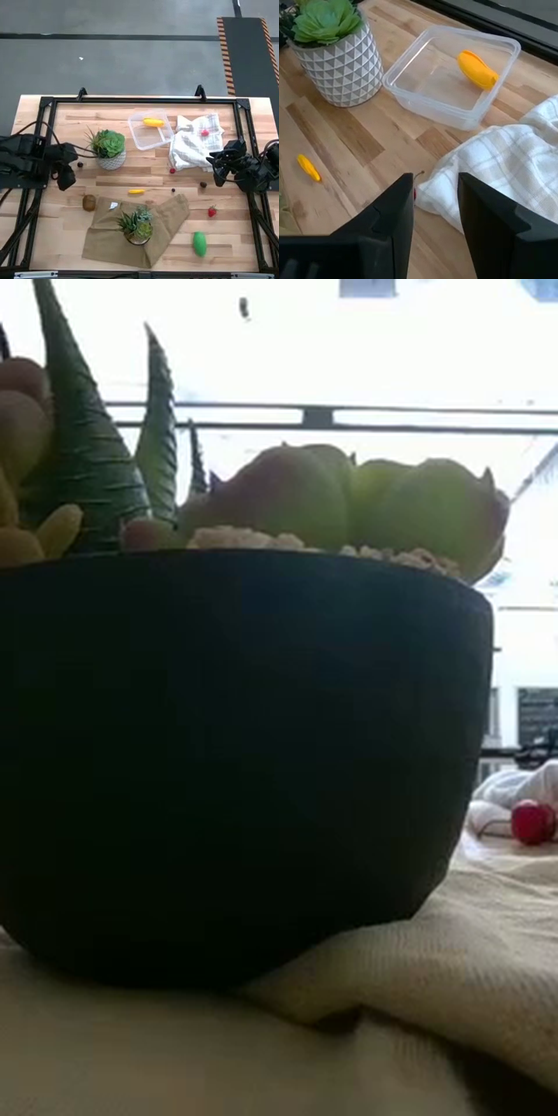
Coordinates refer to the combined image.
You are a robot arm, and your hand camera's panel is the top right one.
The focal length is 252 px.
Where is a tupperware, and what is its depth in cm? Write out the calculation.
Position in the image: (450, 74)
Edges: (423, 116), (471, 30)
Size in the image = √((471 − 423)² + (116 − 30)²) = 98 px
Physical size ≈ 16.6 cm
Depth = focal length × physical size ÷ size in the image = 252 × 16.6 ÷ 98 = 42.7 cm
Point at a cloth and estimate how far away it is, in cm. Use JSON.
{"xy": [549, 167], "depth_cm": 30.2}
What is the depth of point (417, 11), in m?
0.611
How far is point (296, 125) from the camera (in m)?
0.454
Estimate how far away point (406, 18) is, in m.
0.602
